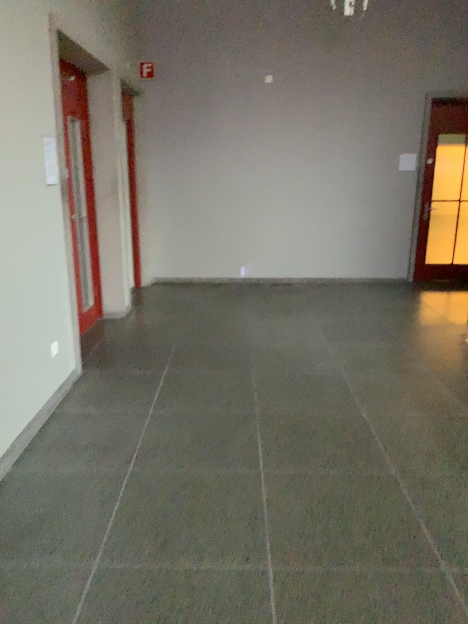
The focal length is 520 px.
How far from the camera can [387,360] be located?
431 centimetres

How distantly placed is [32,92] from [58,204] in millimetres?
743

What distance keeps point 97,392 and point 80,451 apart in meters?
0.81

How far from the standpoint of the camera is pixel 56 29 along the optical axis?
11.4ft

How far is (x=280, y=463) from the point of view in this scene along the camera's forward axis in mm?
2762

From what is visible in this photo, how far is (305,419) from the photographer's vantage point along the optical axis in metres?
3.26

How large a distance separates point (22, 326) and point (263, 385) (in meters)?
1.72

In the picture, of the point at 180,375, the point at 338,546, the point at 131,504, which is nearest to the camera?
the point at 338,546

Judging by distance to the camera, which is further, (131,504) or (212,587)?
(131,504)

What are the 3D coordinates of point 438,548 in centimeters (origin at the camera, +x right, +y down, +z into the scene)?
(85, 101, 214)

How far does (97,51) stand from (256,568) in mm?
4227

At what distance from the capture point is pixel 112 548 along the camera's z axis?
2119mm

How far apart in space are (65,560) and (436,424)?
89.1 inches

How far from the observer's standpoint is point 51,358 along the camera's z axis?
11.0ft

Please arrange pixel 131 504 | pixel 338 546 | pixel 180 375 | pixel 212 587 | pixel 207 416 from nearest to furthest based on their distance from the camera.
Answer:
pixel 212 587 < pixel 338 546 < pixel 131 504 < pixel 207 416 < pixel 180 375

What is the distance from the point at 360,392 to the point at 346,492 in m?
1.24

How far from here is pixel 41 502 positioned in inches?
95.1

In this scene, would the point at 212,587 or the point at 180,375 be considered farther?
the point at 180,375

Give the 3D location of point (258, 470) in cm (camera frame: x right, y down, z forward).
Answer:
(13, 86, 269)

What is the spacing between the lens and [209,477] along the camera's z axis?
2615 mm

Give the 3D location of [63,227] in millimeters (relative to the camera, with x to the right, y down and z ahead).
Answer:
(-1199, -554, 3646)

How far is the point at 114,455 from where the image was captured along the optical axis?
2812mm
